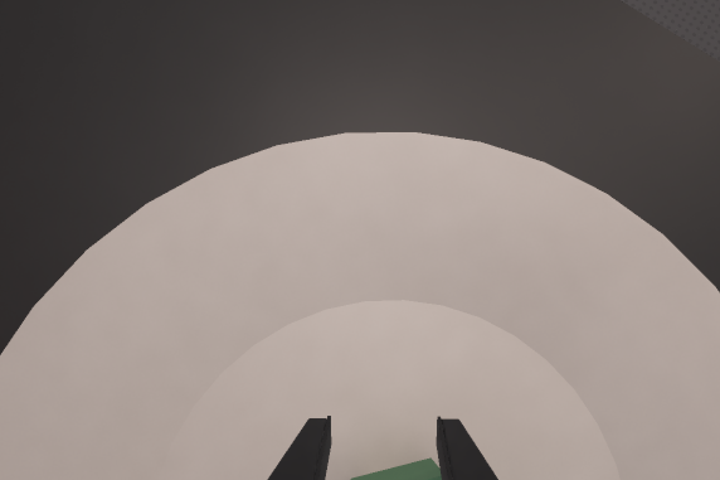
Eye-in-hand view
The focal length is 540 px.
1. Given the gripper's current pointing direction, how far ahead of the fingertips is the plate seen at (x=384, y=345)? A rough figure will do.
5 cm
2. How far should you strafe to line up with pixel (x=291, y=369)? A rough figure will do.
3 cm to the left
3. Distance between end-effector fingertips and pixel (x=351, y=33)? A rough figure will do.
15 cm
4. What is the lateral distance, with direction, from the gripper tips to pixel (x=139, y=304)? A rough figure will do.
8 cm to the left
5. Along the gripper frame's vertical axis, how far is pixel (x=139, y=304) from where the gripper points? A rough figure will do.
2 cm up
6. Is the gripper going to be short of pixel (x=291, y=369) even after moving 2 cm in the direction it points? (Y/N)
Y
